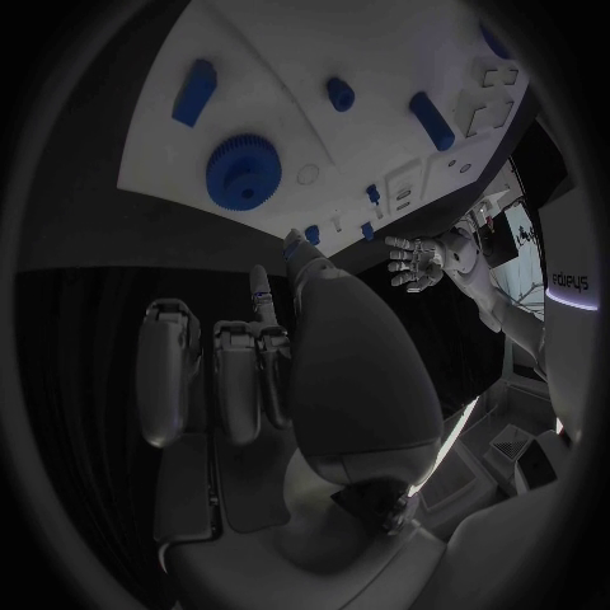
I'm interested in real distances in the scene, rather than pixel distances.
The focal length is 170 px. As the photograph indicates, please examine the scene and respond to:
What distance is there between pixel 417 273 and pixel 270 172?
0.41 m

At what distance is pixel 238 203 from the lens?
131 mm

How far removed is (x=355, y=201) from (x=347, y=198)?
0.02 meters

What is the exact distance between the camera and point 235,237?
21.3cm

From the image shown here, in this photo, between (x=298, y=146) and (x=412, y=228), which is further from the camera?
(x=412, y=228)

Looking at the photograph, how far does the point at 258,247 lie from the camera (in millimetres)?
258

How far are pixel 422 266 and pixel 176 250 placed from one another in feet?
1.65

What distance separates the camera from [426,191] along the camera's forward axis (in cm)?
22.2

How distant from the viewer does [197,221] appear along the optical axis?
0.514 ft

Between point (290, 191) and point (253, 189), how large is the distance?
0.06 metres

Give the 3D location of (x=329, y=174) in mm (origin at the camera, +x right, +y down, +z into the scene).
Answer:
(31, -112, 163)

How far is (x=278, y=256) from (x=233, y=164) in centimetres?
21.2

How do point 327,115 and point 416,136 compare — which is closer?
point 327,115

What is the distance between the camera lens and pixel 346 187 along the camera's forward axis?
0.19 metres

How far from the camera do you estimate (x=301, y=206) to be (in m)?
0.20

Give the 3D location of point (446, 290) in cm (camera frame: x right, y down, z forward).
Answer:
(104.1, -8.0, 96.3)

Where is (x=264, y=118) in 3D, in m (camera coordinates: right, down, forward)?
(-0.025, -0.103, 0.091)

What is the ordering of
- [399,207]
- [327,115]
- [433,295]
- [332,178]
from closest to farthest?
[327,115]
[332,178]
[399,207]
[433,295]

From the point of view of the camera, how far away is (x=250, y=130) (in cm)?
9.5

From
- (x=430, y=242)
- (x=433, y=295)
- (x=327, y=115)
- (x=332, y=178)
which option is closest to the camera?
(x=327, y=115)

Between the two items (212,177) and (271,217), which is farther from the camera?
(271,217)

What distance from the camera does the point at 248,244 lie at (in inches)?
9.57

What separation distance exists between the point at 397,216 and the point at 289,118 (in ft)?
0.98
